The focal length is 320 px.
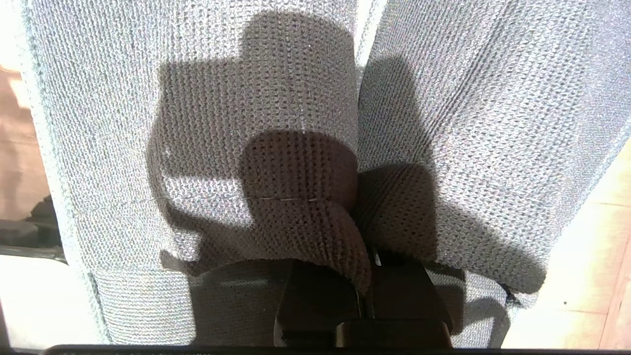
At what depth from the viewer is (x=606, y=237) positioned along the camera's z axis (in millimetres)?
543

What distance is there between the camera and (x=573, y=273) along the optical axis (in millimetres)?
549

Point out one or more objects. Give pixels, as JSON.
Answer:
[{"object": "slippers", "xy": [305, 123]}]

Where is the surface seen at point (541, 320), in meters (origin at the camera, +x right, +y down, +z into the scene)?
(0.398, 0.255, 0.561)

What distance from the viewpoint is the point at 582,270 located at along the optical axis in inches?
21.63

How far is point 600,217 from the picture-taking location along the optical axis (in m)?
0.54

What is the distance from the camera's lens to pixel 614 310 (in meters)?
0.56

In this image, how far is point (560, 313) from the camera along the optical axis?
0.56m

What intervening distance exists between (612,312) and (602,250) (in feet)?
0.39

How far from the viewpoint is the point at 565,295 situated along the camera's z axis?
55.4 cm

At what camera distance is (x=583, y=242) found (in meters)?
0.54

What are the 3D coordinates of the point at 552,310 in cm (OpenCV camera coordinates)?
(41.6, 23.7, 55.8)
